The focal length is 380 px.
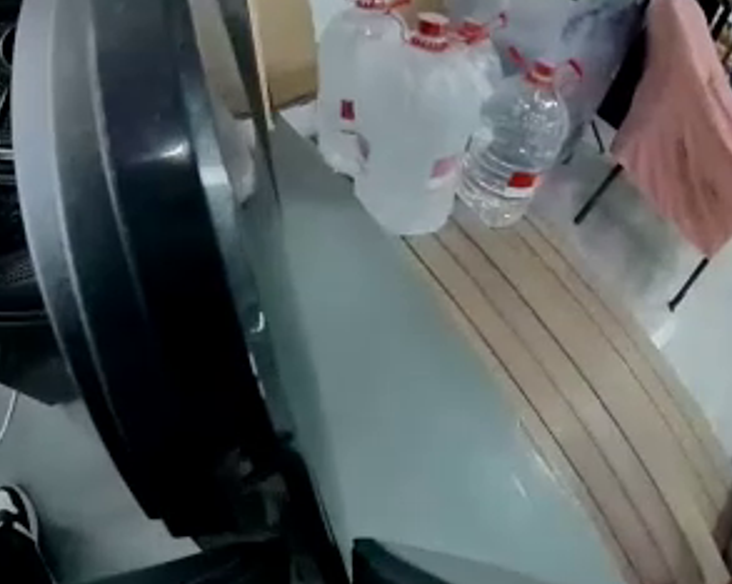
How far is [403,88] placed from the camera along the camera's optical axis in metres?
0.74

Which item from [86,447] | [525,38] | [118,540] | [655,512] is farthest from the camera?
[525,38]

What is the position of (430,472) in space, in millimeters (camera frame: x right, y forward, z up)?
(120, 612, -313)

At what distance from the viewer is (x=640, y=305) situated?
126.1 centimetres

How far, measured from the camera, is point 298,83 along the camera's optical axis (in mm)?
1200

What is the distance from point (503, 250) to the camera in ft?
3.58

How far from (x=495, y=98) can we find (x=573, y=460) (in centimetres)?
92.9

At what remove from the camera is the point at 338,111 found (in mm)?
980

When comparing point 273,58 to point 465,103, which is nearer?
point 465,103

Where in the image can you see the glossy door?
[133, 208]

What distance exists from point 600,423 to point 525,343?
0.27 metres

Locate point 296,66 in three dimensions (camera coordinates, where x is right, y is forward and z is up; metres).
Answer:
(-0.207, 1.151, 0.734)

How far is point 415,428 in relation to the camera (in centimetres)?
65.6

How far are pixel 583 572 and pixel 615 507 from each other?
228 millimetres

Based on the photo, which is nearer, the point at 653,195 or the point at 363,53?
the point at 363,53

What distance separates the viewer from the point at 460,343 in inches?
30.34

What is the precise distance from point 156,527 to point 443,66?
103.8cm

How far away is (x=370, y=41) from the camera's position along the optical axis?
0.78m
